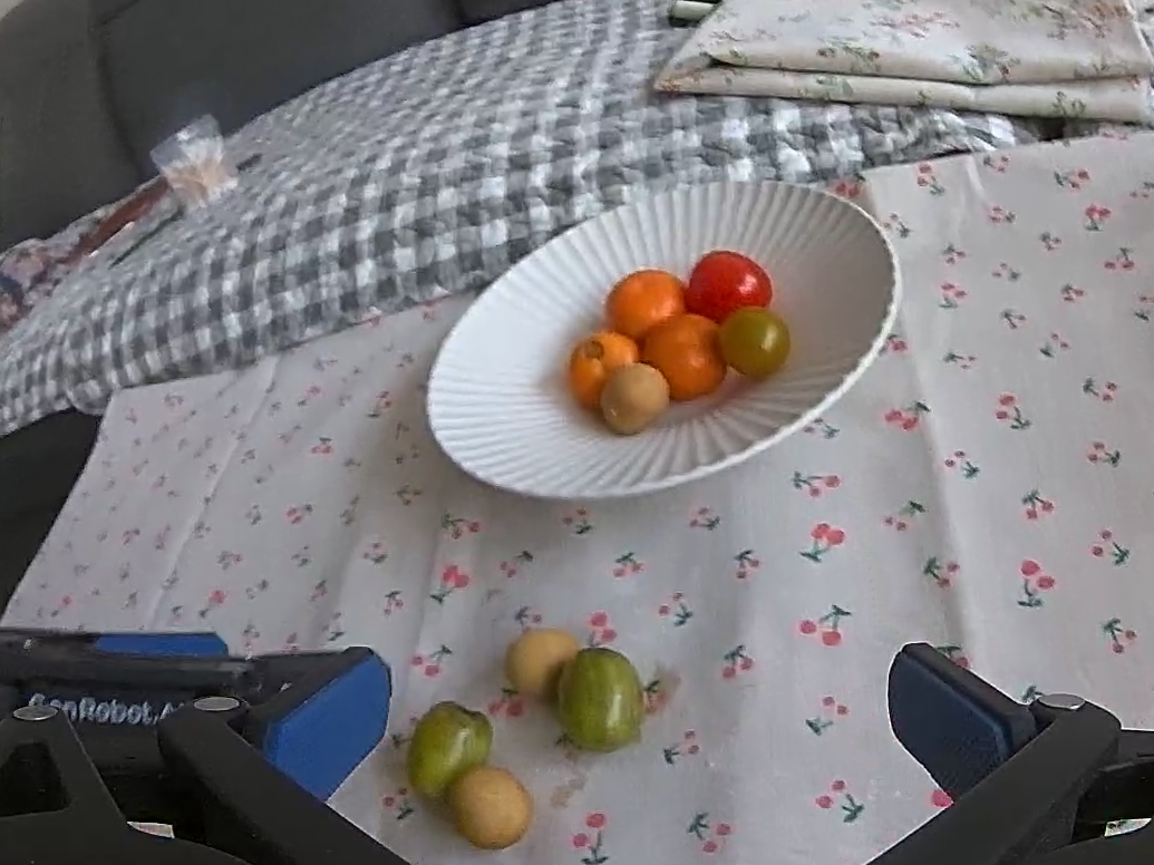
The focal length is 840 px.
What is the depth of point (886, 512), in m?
0.30
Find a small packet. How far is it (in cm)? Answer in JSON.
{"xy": [190, 159], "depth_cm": 68.3}
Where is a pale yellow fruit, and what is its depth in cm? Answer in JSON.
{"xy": [493, 808], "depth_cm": 24.3}
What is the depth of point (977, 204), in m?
0.39
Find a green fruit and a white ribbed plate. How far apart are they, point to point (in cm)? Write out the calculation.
Green fruit: at (598, 683), depth: about 26.1 cm
White ribbed plate: at (505, 416), depth: about 37.4 cm
Offset in the image plane: about 10.3 cm
Depth offset = 37.4 - 26.1 = 11.3 cm
Distance = sqrt(offset in the image plane^2 + depth offset^2) = sqrt(10.3^2 + 11.3^2) = 15.3 cm
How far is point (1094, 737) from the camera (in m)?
0.08
